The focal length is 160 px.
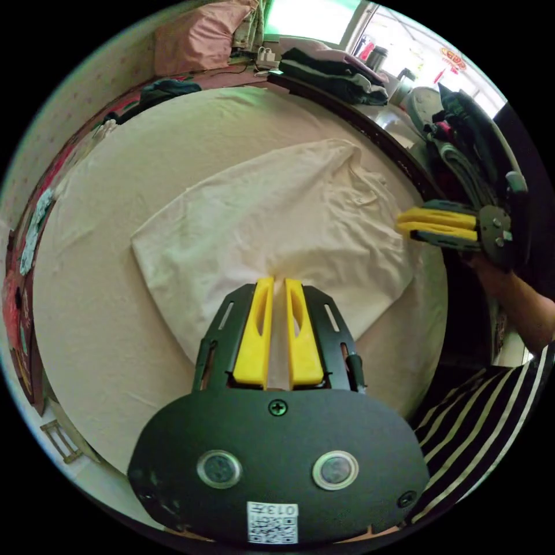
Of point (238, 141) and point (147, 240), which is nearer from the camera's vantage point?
point (147, 240)

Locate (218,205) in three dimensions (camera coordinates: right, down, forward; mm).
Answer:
(-62, -76, 146)

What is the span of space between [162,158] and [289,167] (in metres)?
0.200

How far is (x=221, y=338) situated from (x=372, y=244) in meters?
0.174

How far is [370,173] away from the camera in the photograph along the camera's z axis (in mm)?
205

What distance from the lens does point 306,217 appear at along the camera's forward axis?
0.539 feet

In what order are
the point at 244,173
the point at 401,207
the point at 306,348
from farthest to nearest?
the point at 401,207 → the point at 244,173 → the point at 306,348

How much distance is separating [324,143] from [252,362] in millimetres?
276

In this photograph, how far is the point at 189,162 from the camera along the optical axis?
0.555ft

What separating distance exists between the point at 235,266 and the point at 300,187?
0.372ft

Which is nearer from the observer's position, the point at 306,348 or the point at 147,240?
the point at 306,348

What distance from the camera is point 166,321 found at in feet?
0.422

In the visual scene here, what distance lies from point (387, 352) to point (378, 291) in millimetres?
85

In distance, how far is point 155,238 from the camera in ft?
0.450

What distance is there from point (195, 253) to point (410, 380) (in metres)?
0.329

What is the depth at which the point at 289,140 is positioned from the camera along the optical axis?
0.200m

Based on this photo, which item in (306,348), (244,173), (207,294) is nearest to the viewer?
(306,348)

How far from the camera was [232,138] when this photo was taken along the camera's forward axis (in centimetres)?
18.6

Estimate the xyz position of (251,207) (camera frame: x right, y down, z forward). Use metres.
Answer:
(-0.028, -0.071, 0.147)

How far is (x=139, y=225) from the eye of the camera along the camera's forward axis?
14.7 cm

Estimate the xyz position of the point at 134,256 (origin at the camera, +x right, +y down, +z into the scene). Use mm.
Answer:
(-167, -28, 141)

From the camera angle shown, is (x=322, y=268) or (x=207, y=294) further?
(x=322, y=268)

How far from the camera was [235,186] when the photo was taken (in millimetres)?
153
